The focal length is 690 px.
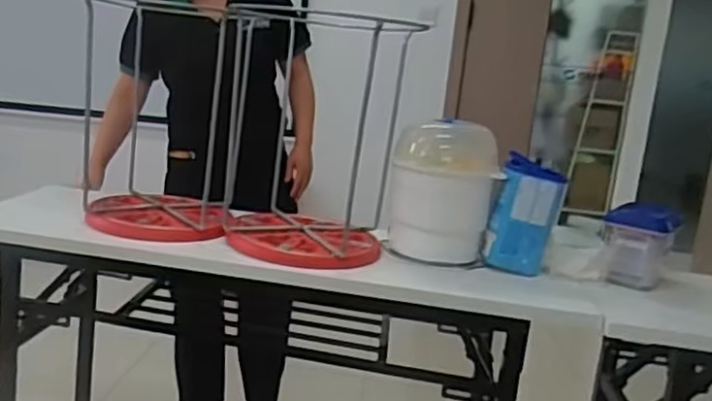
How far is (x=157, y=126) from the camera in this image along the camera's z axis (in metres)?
1.935

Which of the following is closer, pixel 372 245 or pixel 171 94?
pixel 372 245

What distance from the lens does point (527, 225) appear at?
140.8 centimetres

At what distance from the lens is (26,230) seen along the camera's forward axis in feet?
4.242

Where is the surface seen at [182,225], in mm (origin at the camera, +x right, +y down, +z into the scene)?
(-358, 52, 1397)

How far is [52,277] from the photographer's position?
1.390 meters

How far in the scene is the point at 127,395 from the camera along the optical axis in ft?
8.525

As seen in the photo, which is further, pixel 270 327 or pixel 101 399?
pixel 101 399

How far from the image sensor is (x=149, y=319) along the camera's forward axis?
2.113 m

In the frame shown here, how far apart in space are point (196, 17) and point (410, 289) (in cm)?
98.9

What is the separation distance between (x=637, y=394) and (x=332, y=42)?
1.354 meters

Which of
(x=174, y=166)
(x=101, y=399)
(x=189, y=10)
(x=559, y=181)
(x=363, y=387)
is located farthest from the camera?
(x=363, y=387)

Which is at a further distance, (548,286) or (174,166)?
(174,166)

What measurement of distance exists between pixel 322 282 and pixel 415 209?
265mm

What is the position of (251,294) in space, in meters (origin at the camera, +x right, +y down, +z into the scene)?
(-0.316, 0.285, 2.066)

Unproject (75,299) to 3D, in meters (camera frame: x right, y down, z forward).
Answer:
(-0.708, 0.250, 1.685)

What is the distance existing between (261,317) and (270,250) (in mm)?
804

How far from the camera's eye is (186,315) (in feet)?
6.870

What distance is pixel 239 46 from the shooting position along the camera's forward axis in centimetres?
154.3

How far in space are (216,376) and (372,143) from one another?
1054mm

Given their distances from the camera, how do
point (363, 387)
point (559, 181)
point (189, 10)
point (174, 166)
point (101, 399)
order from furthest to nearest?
point (363, 387) > point (101, 399) > point (174, 166) > point (189, 10) > point (559, 181)

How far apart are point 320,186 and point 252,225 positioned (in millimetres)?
1064

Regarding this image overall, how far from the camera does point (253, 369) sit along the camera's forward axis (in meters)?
2.160
